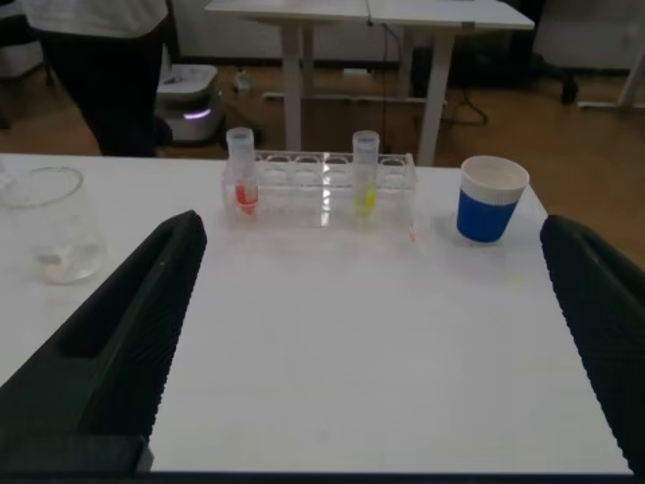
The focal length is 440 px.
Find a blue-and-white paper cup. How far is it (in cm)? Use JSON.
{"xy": [495, 182], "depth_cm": 52.8}
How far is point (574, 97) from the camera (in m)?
2.817
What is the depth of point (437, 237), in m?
0.560
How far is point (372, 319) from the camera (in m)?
0.453
